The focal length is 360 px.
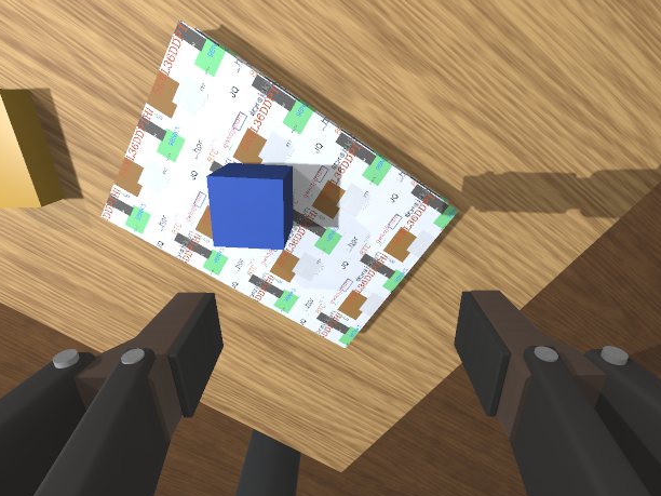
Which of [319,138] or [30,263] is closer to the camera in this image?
[319,138]

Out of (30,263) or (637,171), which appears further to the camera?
(30,263)

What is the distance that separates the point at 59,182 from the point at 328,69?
8.85 inches

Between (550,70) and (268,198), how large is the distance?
0.21m

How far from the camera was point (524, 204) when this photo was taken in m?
0.28

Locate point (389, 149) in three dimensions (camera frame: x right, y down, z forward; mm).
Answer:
(44, -72, 263)

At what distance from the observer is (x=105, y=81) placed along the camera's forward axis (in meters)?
0.25

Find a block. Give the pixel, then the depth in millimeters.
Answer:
[18, 153], 249 millimeters

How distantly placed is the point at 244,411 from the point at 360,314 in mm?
181

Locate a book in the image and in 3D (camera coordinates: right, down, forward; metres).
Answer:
(333, 190), at (0.002, -0.040, 0.250)

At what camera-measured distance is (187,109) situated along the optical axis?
233mm

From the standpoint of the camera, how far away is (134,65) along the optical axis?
0.809 ft

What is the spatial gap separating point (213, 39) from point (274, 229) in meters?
0.14

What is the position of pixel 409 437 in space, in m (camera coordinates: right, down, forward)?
(0.312, 0.743, 1.388)

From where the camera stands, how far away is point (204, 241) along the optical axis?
269mm

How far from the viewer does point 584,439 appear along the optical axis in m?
0.06

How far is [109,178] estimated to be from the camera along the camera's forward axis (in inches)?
10.97

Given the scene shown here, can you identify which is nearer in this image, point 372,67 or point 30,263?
point 372,67

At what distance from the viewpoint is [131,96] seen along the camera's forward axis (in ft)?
0.84

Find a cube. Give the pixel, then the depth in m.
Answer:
[251,205], 0.211 m
